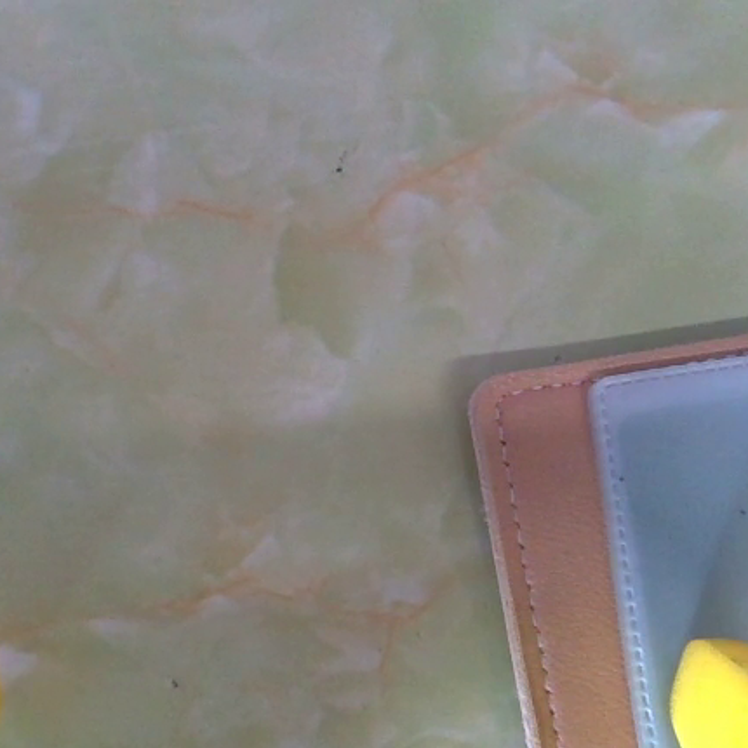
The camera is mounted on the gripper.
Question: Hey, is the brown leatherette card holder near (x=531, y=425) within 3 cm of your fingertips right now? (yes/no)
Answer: No.

